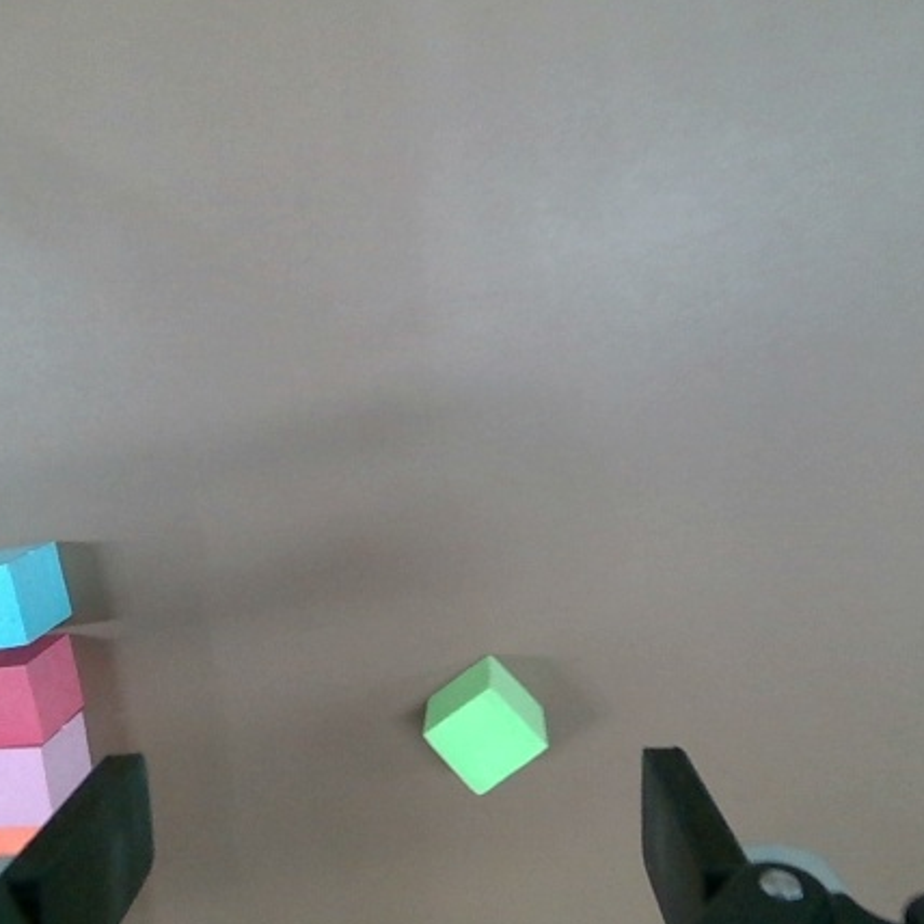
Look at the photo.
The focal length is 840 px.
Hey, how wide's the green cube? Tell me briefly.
I'd estimate 7.7 cm.
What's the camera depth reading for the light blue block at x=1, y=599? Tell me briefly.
The light blue block at x=1, y=599 sits about 56.7 cm away.
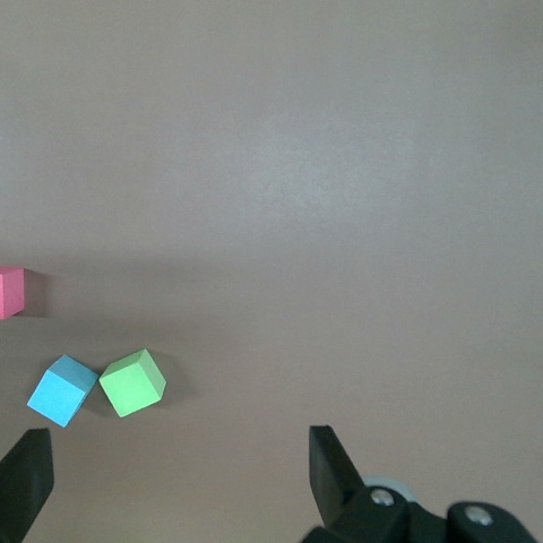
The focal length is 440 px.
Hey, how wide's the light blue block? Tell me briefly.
I'd estimate 5.9 cm.
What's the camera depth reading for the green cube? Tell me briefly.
The green cube sits about 56.2 cm away.
